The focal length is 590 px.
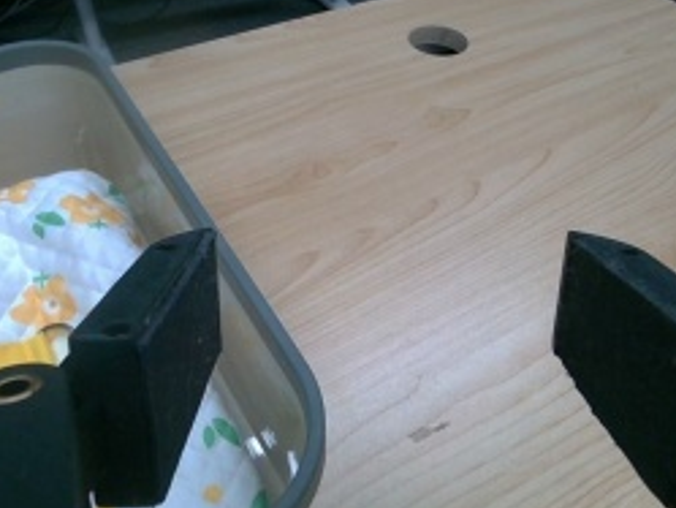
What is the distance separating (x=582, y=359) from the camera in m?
0.09

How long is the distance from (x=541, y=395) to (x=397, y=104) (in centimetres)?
23.1

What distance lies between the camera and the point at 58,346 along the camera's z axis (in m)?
0.25

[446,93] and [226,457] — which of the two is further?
[446,93]

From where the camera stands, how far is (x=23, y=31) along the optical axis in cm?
169.8

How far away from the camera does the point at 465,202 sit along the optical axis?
0.36 m

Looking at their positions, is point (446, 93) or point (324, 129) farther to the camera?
point (446, 93)

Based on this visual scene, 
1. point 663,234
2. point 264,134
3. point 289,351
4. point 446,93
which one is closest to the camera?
point 289,351

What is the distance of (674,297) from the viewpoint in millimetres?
77

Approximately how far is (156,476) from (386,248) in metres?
0.26

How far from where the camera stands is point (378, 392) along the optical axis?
0.27 metres

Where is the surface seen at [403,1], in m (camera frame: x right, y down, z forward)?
(0.058, -0.227, 0.524)

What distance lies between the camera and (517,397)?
0.893 ft

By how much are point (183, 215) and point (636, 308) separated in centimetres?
18.5

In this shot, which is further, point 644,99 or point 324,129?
point 644,99

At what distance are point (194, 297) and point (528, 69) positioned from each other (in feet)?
1.43

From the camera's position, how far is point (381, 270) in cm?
31.8

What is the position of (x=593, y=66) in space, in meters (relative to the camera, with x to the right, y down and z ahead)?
(0.204, -0.150, 0.466)

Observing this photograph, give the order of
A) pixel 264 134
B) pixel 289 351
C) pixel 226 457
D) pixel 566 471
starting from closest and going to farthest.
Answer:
pixel 289 351 < pixel 226 457 < pixel 566 471 < pixel 264 134

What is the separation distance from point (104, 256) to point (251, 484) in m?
0.12

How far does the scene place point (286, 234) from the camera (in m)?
0.33

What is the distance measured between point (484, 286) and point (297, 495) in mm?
187

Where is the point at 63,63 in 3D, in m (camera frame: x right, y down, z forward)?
(-0.138, -0.096, 0.293)
